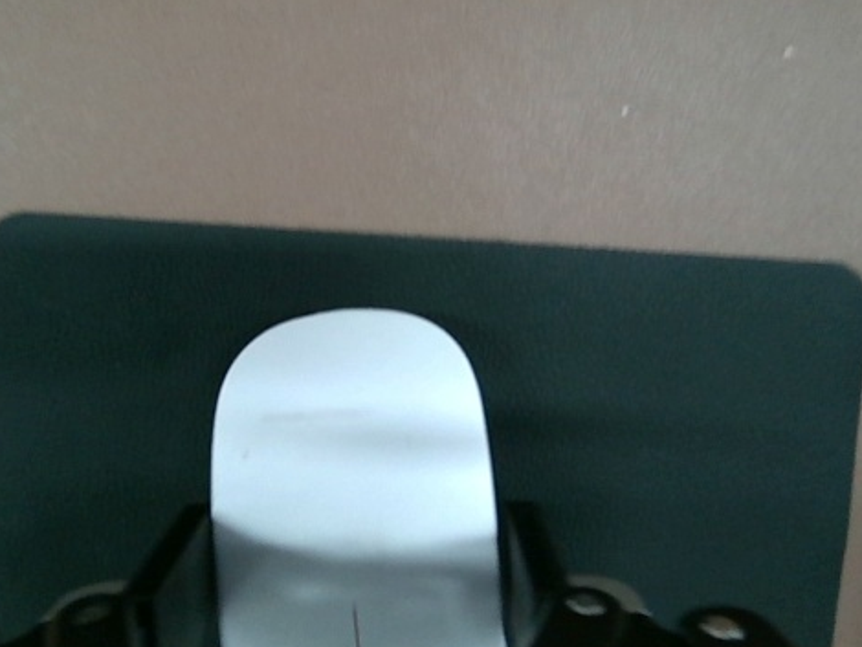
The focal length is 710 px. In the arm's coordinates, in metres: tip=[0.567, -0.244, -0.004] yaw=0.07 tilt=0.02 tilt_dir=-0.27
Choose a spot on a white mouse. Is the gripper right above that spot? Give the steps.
White mouse: at (353, 459)
Spot straight below the gripper: (362, 533)
Offset right in the picture ≈ 0.000 m
Offset up in the picture ≈ 0.024 m
Picture right, in the arm's axes = (cos(yaw), sin(yaw)) = (cos(0.07), sin(0.07)) = (0.998, 0.070)
Picture up, in the arm's axes = (-sin(yaw), cos(yaw)) = (-0.070, 0.998)
Move = offset right * picture right + offset up * picture up = 0.000 * (0.998, 0.070) + 0.024 * (-0.070, 0.998) = (-0.002, 0.024) m
New position = tip + move = (0.567, -0.244) + (-0.002, 0.024) = (0.565, -0.220) m
Length of the move = sqrt((-0.002)^2 + 0.024^2) = 0.024 m
Lined up (within 0.02 m)? 0.024 >= 0.02, so no
